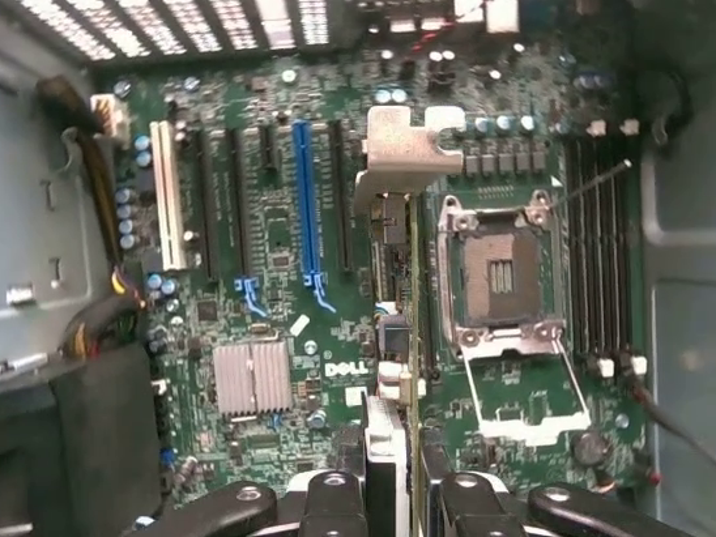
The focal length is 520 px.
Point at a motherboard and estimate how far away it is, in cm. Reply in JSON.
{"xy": [278, 286], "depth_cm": 31.6}
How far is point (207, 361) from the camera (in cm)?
31.8
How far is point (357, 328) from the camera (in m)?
0.319
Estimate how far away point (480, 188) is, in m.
0.317
